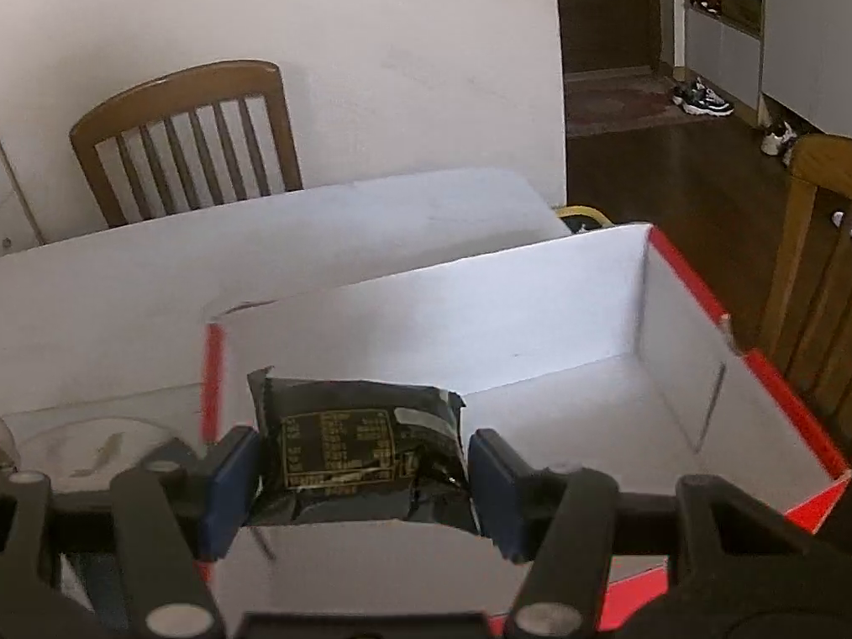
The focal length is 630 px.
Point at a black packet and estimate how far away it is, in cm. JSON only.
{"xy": [360, 451], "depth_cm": 14.5}
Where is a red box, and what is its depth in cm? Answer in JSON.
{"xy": [674, 308], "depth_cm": 34.3}
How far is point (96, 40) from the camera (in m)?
1.157
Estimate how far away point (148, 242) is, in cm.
68.2
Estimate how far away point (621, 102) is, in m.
2.554
